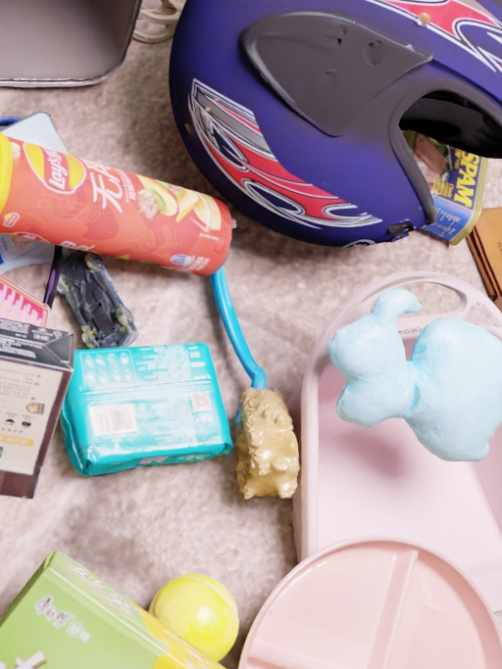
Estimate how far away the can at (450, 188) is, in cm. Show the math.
Edge pixels: (445, 144), (445, 242)
Physical span parallel to the image plane: about 9.7 cm
Apparent span = 242 - 144 = 98 px
Focal length: about 900 px
Distance from the camera = focal length * physical span / apparent span = 900 * 9.7 / 98 = 89.1 cm
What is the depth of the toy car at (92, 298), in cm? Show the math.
Edge pixels: (66, 249), (116, 346)
Physical span parallel to the image plane: about 8.7 cm
Apparent span = sqrt((116 - 66)^2 + (346 - 249)^2) = 109 px
Distance from the camera = focal length * physical span / apparent span = 900 * 8.7 / 109 = 71.8 cm
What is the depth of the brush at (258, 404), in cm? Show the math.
Edge pixels: (221, 268), (251, 498)
Physical span parallel to the image plane: about 19.0 cm
Apparent span = sqrt((251 - 221)^2 + (498 - 268)^2) = 232 px
Distance from the camera = focal length * physical span / apparent span = 900 * 19.0 / 232 = 73.7 cm
